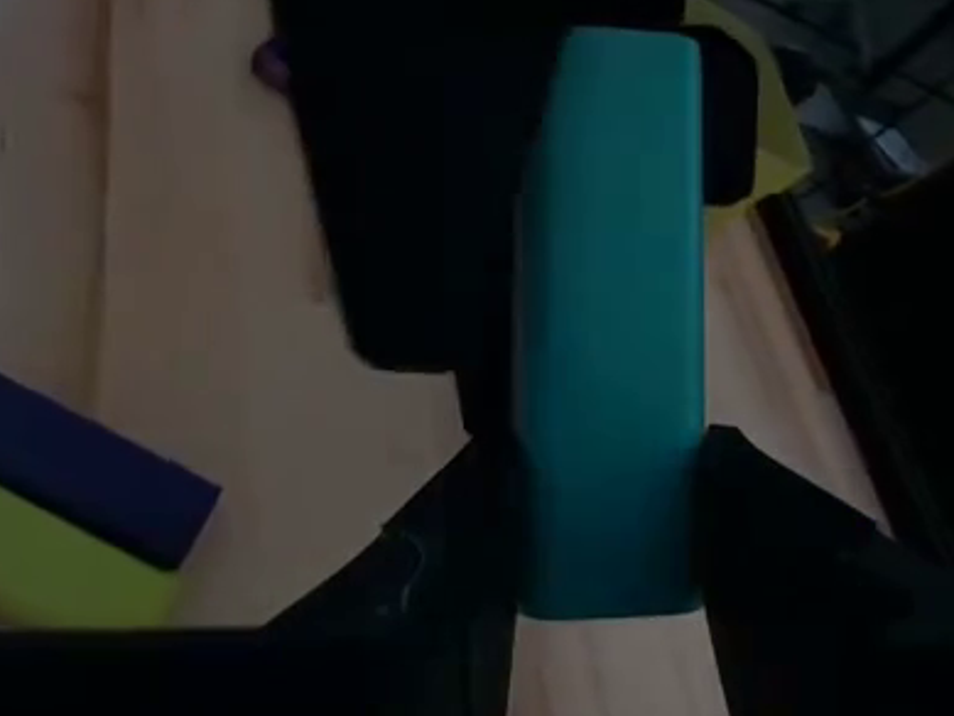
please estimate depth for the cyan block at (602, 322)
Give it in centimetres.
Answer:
9.9
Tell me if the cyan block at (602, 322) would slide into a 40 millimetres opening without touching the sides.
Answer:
Yes.
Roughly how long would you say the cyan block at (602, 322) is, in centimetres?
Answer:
7.3
